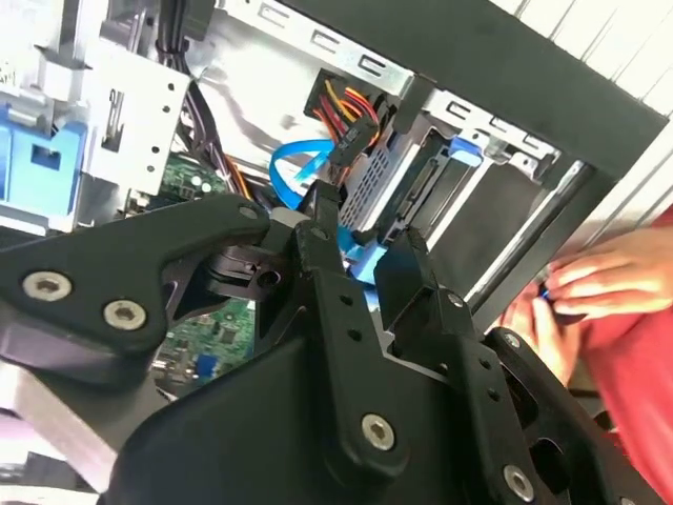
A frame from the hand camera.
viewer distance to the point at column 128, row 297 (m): 0.068
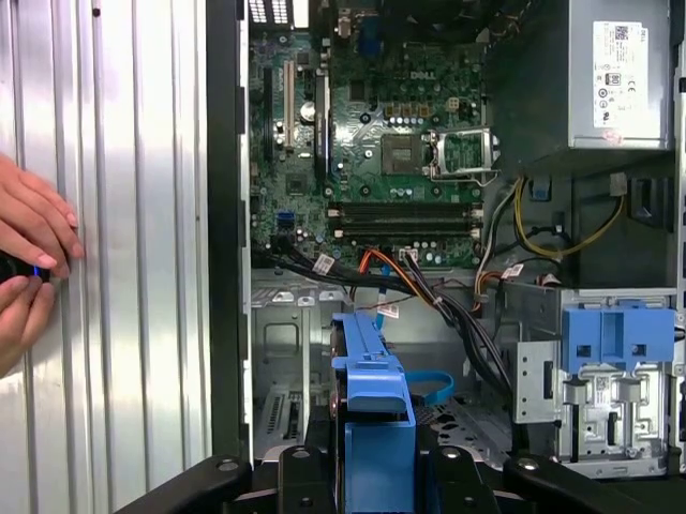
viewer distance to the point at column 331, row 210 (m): 0.425
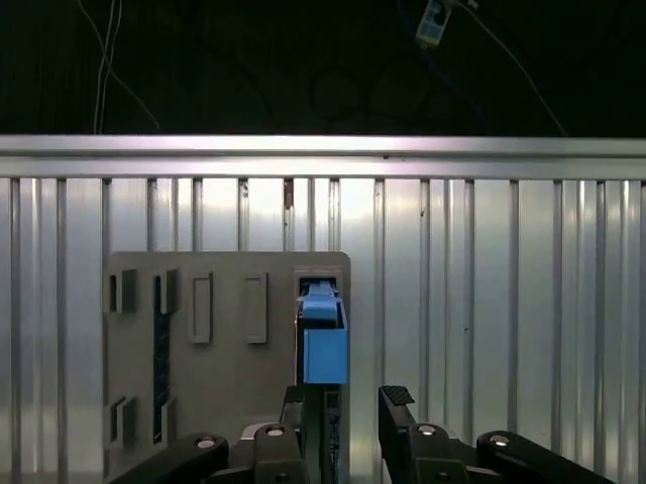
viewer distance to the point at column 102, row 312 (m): 0.349
